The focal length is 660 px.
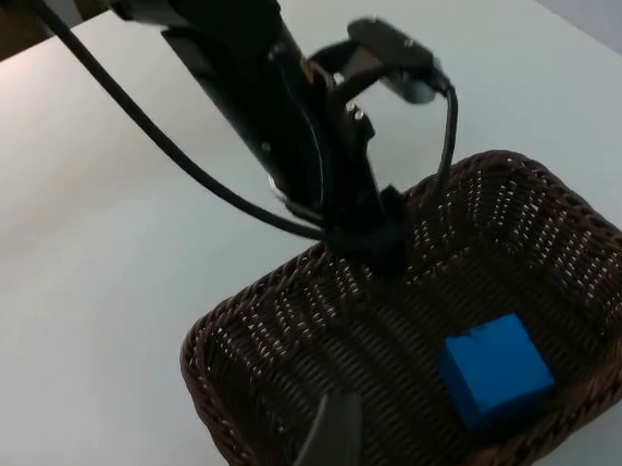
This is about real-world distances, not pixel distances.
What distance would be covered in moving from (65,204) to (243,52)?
13.04 inches

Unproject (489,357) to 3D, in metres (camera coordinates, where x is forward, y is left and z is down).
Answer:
(0.407, -0.111, 0.078)

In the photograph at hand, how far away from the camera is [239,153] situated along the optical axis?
0.61 meters

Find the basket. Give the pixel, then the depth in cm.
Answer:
(335, 339), 48.3 cm

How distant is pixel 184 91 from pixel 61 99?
0.12 metres

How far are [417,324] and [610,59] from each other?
35.3 cm

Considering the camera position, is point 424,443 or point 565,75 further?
point 565,75

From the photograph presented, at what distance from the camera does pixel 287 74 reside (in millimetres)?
342

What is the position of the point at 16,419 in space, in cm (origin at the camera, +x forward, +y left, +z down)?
(48.0, 21.1, 13.5)

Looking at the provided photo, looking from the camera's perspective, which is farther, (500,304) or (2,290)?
(2,290)

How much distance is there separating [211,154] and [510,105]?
0.919 ft

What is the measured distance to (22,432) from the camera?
18.67 inches

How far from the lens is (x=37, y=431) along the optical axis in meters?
0.47

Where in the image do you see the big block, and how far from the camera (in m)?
(496, 370), 0.402 m

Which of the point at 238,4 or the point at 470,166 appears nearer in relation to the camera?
the point at 238,4

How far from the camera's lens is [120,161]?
61.8 cm

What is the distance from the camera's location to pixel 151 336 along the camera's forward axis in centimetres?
51.0

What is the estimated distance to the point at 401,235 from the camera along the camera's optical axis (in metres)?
0.41

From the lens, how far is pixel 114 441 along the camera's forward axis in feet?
1.52
